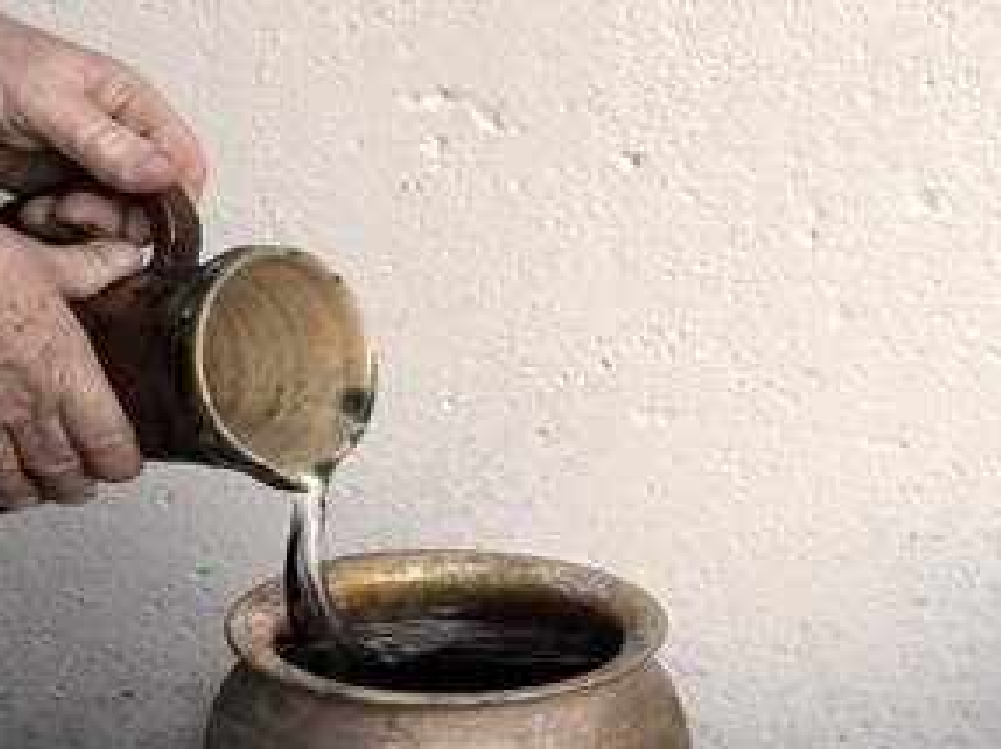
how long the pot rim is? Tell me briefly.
Best guess, 0.185 metres.
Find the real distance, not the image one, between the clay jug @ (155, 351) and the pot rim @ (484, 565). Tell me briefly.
About 0.202 metres, straight-line.
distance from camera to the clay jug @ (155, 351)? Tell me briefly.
0.947 metres, roughly.
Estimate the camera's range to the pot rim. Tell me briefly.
Approximately 1.073 metres.
